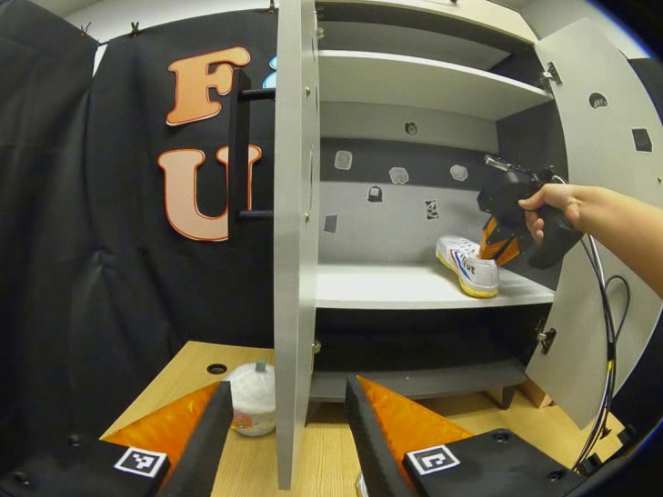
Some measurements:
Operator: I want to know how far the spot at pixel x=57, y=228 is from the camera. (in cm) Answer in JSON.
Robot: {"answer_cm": 56.0}
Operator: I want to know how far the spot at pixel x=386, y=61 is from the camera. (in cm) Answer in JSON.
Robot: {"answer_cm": 36.2}
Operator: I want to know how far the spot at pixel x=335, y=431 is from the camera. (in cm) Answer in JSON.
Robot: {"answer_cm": 44.5}
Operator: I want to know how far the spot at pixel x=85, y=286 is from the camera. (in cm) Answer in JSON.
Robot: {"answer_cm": 65.5}
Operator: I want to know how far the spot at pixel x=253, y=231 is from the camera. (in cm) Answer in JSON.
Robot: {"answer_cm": 80.7}
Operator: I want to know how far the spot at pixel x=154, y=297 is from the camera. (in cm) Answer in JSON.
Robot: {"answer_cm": 83.3}
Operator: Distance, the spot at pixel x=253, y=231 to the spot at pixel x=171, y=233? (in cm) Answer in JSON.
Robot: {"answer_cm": 26.2}
